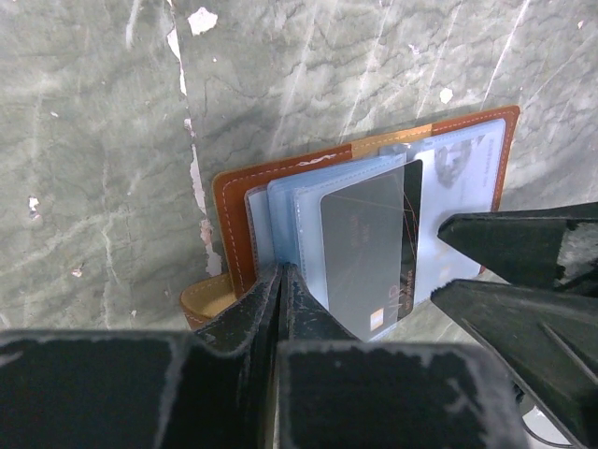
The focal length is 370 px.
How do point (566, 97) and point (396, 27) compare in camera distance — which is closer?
point (396, 27)

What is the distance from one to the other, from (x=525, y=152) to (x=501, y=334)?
0.13 metres

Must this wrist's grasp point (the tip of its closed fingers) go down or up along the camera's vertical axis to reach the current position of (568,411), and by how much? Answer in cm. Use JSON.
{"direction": "down", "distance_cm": 5.1}

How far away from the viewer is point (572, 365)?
13.0 cm

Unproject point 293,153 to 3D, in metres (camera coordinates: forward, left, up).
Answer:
(0.141, 0.002, 0.028)

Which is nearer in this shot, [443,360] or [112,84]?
[443,360]

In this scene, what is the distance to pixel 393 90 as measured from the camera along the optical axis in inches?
5.95

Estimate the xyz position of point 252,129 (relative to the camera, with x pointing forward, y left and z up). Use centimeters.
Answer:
(12.9, 1.6, 3.4)

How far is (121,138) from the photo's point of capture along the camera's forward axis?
0.11 metres

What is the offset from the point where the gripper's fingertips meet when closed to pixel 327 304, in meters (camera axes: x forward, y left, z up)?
(0.003, -0.011, -0.013)

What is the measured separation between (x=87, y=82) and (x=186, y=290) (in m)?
0.08

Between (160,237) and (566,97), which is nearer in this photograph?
(160,237)

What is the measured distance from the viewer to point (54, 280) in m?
0.12

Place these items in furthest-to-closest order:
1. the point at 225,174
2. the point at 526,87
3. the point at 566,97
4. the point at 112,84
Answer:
the point at 566,97, the point at 526,87, the point at 225,174, the point at 112,84

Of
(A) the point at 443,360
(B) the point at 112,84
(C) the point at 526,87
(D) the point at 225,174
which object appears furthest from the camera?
(C) the point at 526,87

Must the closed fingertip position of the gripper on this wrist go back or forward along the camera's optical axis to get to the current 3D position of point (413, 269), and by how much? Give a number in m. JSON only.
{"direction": "forward", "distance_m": 0.030}

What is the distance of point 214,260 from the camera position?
14.2 cm

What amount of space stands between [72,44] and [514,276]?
19.8 centimetres

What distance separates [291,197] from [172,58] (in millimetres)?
56

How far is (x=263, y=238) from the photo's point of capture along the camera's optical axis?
5.38 inches

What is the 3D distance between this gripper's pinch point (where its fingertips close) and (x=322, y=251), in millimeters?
16

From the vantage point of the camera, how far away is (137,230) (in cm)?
12.3

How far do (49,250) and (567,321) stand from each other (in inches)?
6.64

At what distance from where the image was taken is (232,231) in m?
0.13

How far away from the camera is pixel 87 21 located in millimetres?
96

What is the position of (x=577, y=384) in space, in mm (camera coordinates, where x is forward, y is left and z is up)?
(135, -104, -59)

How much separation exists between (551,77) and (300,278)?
18.5 centimetres
